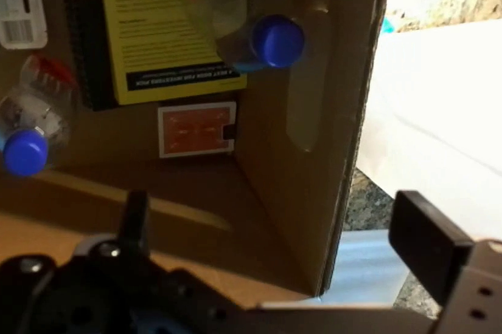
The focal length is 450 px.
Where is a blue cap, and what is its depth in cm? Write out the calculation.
Position in the image: (26, 146)
Edges: (25, 130), (25, 175)
Size in the image = 175 − 130 = 45 px
Physical size ≈ 3.3 cm
Depth = focal length × physical size / size in the image = 450 × 3.3 / 45 = 33.0 cm
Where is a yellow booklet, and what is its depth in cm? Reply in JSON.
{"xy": [167, 64], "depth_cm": 45.7}
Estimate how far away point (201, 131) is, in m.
0.523
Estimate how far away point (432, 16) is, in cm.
53.8
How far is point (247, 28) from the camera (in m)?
0.324
